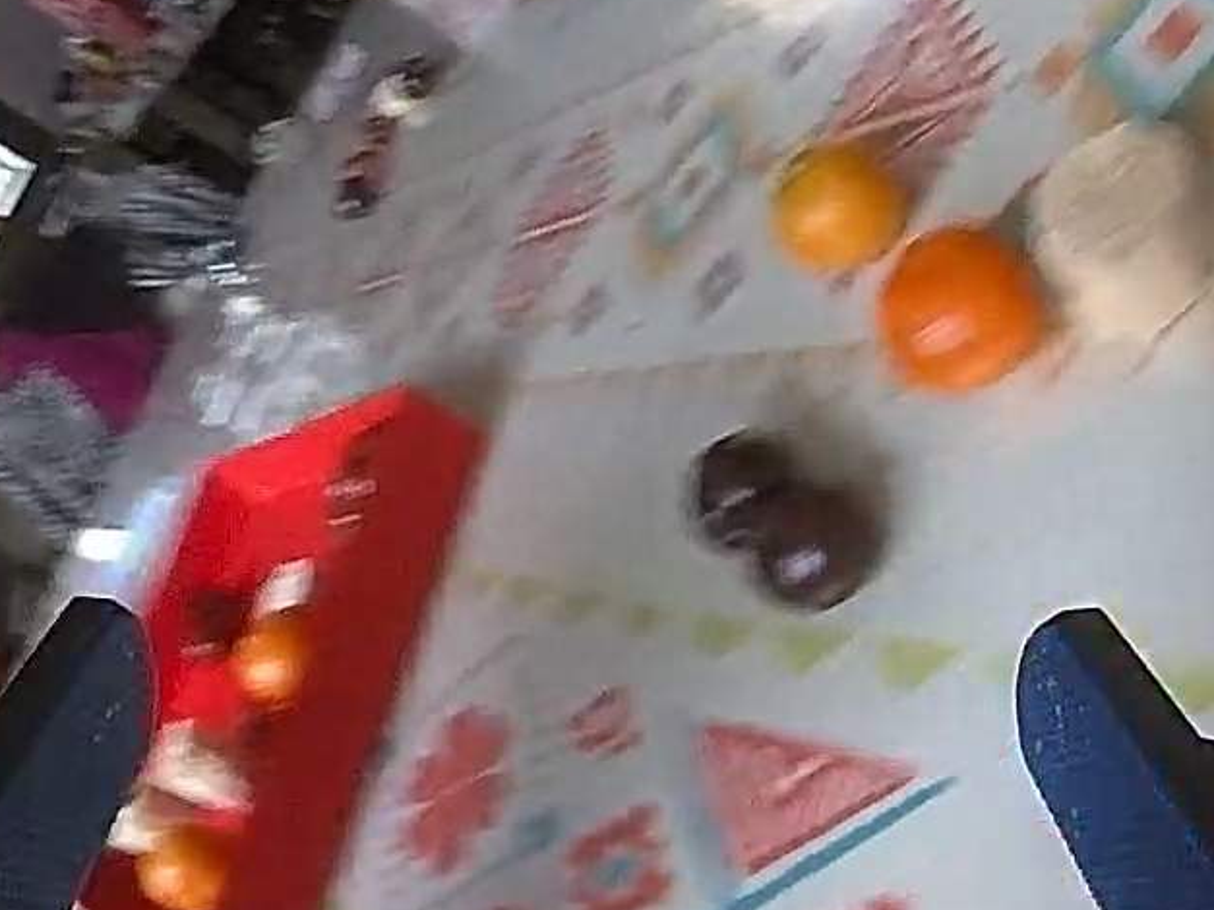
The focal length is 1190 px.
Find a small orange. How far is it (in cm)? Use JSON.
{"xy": [957, 306], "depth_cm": 22.7}
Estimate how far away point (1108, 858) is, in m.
0.09
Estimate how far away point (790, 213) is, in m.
0.29
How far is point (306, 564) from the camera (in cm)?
46.4
